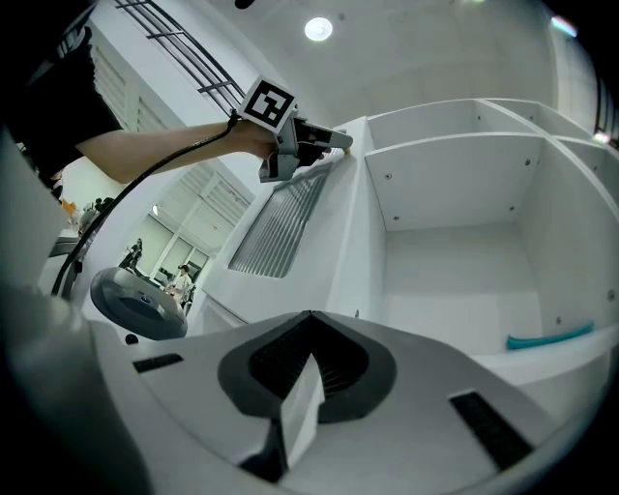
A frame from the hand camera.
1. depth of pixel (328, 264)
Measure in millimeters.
Roughly 146 mm from the viewpoint.
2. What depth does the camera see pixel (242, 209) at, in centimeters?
241.6 cm, roughly.
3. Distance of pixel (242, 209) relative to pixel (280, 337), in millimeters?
2727 mm
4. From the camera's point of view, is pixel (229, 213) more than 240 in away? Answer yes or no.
No.
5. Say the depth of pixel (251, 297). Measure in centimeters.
Roughly 16.2 cm from the viewpoint.
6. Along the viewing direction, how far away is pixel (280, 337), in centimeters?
It's about 7.3 cm away.
